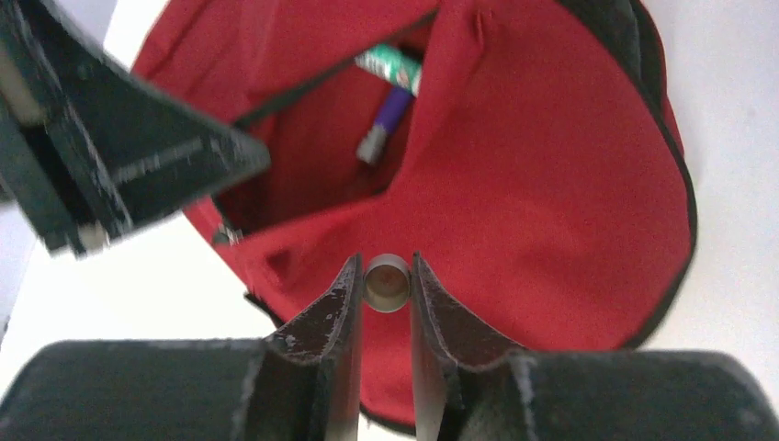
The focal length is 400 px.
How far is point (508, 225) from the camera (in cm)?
24.8
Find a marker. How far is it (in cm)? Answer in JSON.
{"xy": [399, 98], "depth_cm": 25.7}
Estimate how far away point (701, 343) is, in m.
0.254
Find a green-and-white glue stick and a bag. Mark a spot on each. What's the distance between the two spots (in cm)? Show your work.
Green-and-white glue stick: at (382, 60), depth: about 23.6 cm
Bag: at (528, 184), depth: about 24.5 cm
Offset in the image plane: about 11.6 cm
Depth offset = 24.5 - 23.6 = 0.9 cm
Total distance = sqrt(offset in the image plane^2 + depth offset^2) = sqrt(11.6^2 + 0.9^2) = 11.6 cm
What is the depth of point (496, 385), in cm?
3.6
